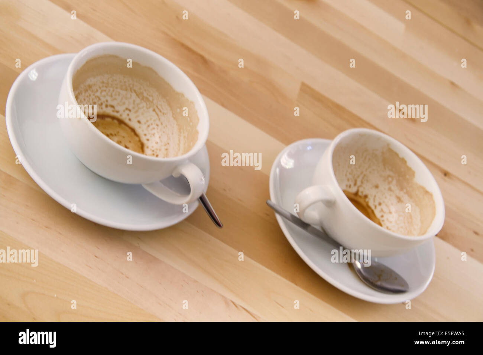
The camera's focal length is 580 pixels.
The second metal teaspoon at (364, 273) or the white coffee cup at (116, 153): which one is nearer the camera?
Looks like the white coffee cup.
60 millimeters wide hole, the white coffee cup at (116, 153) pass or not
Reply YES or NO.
NO
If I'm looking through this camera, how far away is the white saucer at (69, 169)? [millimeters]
Estimated at 386 millimeters.
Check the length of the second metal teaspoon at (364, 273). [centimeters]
Somewhere around 12.5 centimeters.
